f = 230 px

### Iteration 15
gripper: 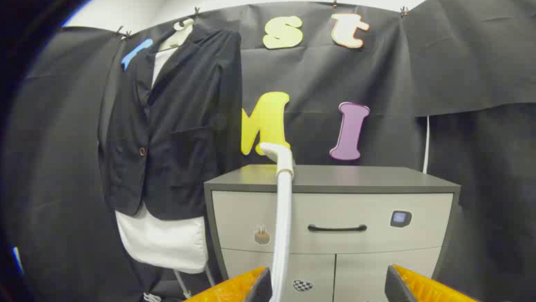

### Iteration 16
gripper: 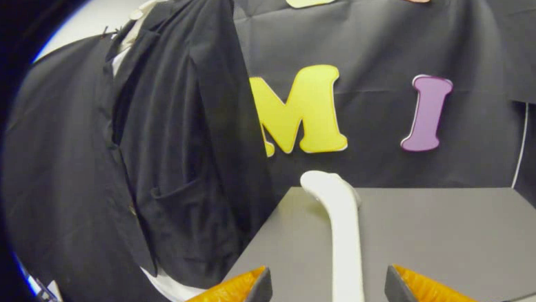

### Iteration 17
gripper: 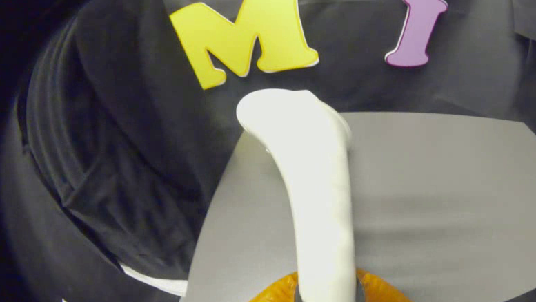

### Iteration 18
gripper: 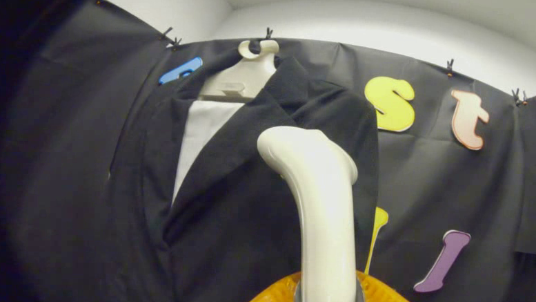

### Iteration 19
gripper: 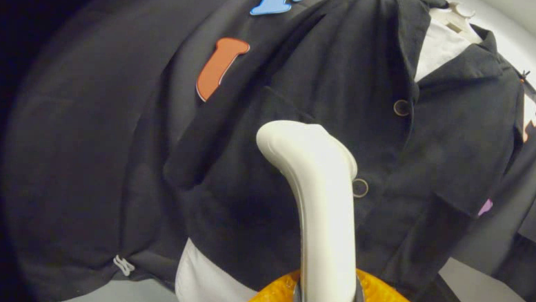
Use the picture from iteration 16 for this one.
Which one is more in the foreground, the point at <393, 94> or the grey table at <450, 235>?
grey table at <450, 235>

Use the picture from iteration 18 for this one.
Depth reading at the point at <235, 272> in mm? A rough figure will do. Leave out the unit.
200

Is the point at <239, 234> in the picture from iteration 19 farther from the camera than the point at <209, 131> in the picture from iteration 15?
no

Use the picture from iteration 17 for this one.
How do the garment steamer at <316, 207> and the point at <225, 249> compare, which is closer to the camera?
garment steamer at <316, 207>

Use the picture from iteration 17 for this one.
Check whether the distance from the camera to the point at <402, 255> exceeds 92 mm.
yes

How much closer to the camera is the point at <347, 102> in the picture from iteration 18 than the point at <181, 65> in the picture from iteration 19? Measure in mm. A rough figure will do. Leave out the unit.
519

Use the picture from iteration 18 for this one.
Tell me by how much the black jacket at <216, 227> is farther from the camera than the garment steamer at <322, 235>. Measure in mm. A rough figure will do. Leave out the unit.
118

